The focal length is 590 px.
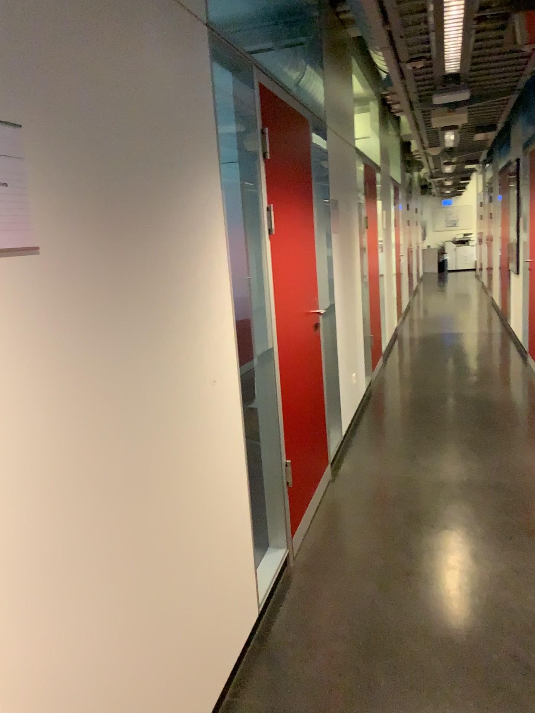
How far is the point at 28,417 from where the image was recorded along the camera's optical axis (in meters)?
1.05

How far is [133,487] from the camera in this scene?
1407 mm

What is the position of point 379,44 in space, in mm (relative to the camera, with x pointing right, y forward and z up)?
(517, 2721, 1396)

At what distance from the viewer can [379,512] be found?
3158 mm

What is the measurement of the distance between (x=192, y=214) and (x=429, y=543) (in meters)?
1.95

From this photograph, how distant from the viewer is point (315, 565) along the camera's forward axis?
2.70m

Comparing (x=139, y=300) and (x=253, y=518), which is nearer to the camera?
(x=139, y=300)

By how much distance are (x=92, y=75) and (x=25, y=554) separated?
3.19ft

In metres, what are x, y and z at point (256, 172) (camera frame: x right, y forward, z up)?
(-0.04, 2.53, 0.75)

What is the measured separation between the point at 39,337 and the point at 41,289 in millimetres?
88

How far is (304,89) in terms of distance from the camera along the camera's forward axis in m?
3.64

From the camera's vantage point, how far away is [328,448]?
3756 mm

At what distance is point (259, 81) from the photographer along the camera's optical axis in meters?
2.53

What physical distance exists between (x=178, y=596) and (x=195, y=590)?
120 mm

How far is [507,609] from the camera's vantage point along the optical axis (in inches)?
90.1

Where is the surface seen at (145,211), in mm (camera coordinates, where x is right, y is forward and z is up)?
(-302, 1475, 341)

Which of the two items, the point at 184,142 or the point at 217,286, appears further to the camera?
the point at 217,286

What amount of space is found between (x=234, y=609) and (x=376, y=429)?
2644 mm

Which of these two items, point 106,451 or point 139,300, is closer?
point 106,451

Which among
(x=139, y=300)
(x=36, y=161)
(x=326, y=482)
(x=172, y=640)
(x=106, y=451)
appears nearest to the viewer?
(x=36, y=161)

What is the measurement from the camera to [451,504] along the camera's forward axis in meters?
3.18

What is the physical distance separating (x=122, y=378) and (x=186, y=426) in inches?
14.9

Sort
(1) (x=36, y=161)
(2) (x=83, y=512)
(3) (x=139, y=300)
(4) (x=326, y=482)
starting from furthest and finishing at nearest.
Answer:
(4) (x=326, y=482), (3) (x=139, y=300), (2) (x=83, y=512), (1) (x=36, y=161)
